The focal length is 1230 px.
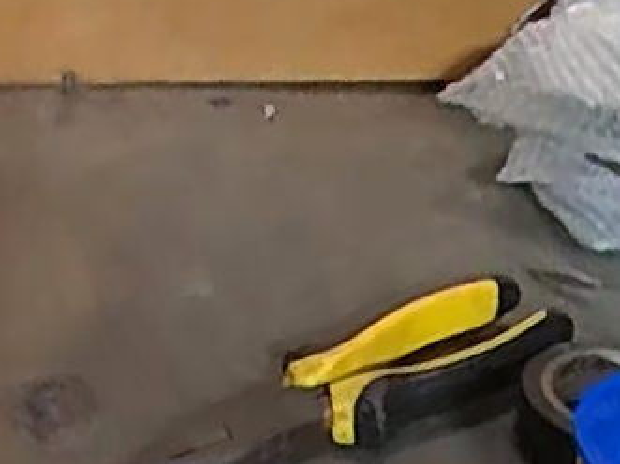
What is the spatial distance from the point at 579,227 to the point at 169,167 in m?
0.183

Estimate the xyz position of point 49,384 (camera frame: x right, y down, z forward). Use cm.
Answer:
(-8.6, 5.0, 41.0)

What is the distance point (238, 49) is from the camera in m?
0.657

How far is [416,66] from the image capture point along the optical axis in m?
0.697

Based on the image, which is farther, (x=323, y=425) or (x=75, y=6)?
(x=75, y=6)

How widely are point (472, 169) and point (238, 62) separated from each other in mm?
148

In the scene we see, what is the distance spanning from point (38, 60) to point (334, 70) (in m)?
0.200

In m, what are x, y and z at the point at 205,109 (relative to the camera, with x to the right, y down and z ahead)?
(-0.054, -0.063, 0.631)

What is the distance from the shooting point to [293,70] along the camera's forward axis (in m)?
0.679

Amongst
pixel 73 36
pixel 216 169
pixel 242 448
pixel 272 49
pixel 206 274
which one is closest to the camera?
pixel 242 448

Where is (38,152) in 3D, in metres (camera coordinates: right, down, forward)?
(-0.121, -0.035, 0.552)

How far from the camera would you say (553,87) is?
1.731 ft

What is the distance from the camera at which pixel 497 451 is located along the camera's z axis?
403 mm

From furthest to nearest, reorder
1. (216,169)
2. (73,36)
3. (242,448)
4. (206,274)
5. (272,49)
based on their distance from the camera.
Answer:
(73,36)
(272,49)
(216,169)
(206,274)
(242,448)

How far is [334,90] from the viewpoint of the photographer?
0.691 meters

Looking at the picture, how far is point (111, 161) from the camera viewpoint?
532 millimetres

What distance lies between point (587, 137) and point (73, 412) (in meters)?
0.246

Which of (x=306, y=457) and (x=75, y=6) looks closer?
(x=306, y=457)

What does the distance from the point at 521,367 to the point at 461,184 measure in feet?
0.574

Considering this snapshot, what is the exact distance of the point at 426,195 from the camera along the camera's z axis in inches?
22.24

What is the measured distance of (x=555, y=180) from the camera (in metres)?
0.537

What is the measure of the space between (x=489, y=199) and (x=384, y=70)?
0.504 ft
